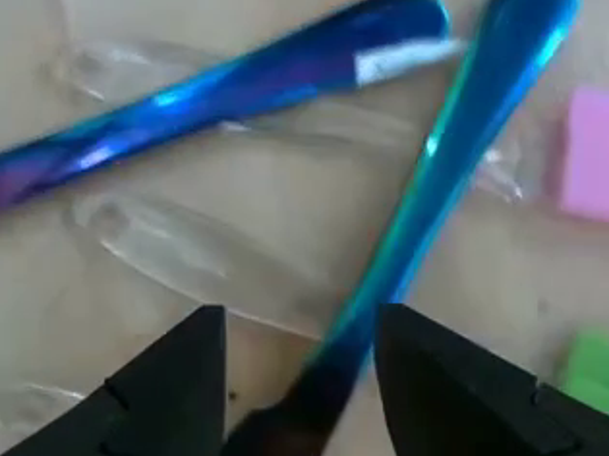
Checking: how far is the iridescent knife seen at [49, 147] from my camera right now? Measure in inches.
5.5 inches

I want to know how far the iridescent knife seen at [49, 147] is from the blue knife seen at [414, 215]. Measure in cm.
8.6 centimetres

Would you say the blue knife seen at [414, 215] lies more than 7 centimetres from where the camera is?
Yep

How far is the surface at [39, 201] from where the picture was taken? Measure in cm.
14.2 centimetres

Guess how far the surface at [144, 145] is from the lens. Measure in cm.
14.4 centimetres

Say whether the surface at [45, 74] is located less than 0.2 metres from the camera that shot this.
Yep

